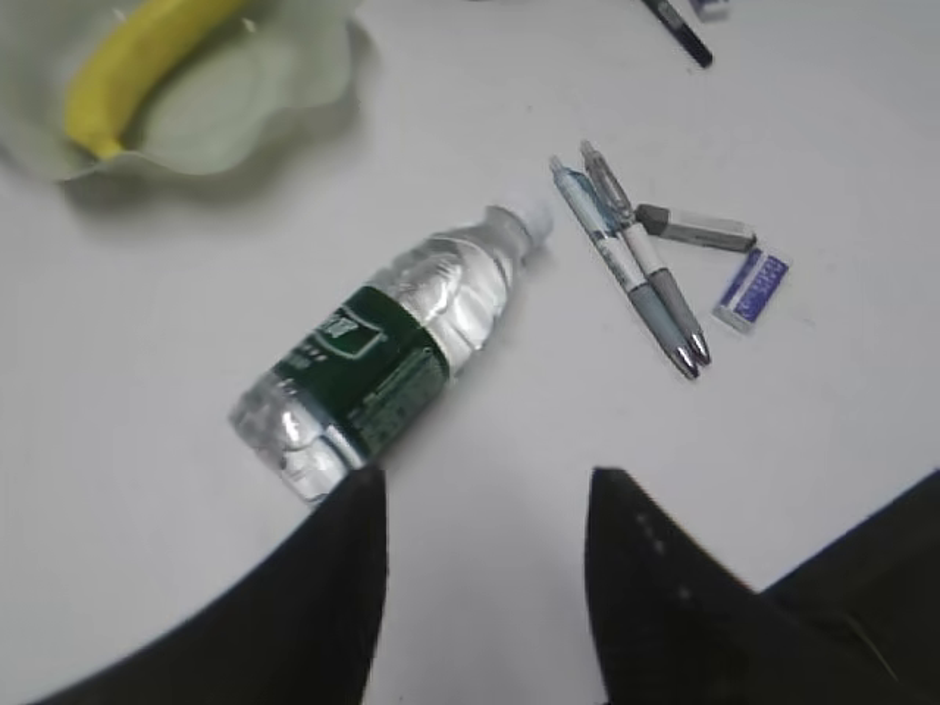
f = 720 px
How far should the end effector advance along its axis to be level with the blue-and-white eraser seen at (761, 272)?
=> That'd be 27.6 cm.
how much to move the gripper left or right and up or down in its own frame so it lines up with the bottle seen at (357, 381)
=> The sideways and vertical offset from the gripper's axis to the bottle seen at (357, 381) is 4.8 cm left and 4.7 cm down.
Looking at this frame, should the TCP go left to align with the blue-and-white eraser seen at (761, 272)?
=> no
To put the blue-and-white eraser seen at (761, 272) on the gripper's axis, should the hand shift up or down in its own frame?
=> Move down.
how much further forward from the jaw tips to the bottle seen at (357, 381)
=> The bottle seen at (357, 381) is 15.8 cm ahead.
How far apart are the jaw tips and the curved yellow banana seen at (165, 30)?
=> 37.6 cm.
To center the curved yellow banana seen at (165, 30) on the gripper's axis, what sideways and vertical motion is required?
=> The gripper should go 17.0 cm left and 8.3 cm up.
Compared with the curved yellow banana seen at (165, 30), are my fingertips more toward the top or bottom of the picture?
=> The fingertips are closer to the bottom edge than the curved yellow banana seen at (165, 30).
